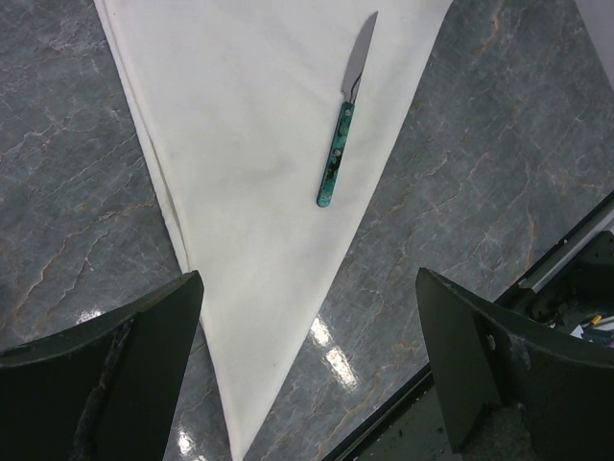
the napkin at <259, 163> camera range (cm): 35.8
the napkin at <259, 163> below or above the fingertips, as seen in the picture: above
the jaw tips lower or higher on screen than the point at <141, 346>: higher
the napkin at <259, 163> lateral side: left
